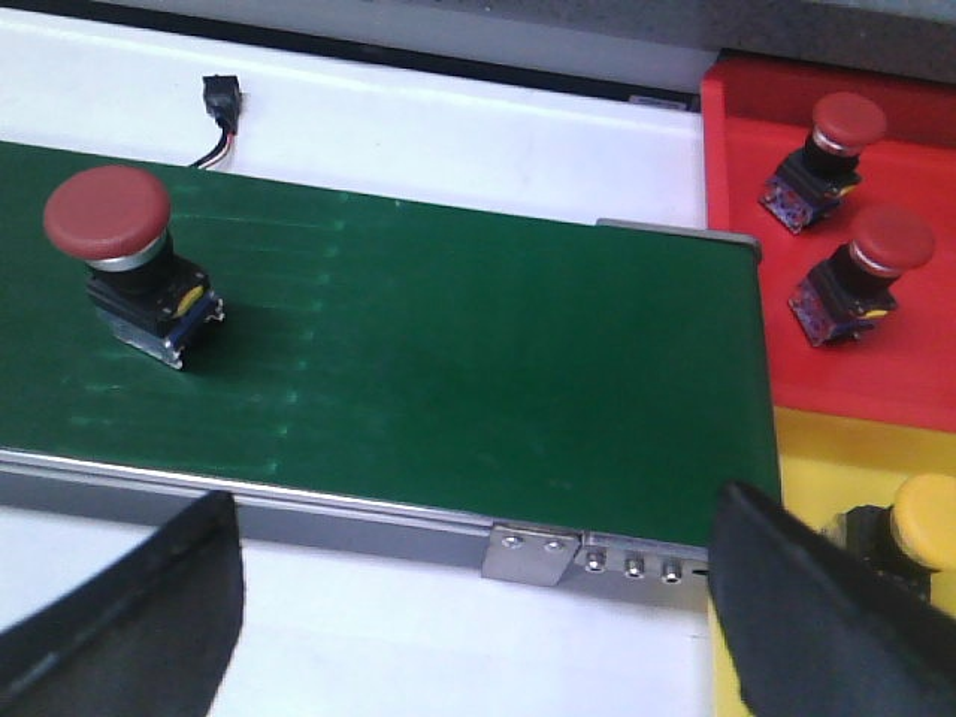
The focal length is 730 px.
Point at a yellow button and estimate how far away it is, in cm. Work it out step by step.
Location: (923, 507)
Edge pixels: (923, 474), (923, 565)
Apparent size = 565 - 474 = 91 px
True size ~ 3.4 cm
Distance from the camera = focal length * true size / apparent size = 730 * 3.4 / 91 = 27.3 cm
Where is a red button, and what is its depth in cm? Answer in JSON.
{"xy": [108, 212], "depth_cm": 24.2}
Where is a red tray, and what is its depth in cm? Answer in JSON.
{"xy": [894, 377], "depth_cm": 39.3}
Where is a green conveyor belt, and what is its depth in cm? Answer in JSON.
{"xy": [423, 354], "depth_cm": 30.5}
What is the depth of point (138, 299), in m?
0.265
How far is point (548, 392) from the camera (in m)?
0.300
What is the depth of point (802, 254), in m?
0.434
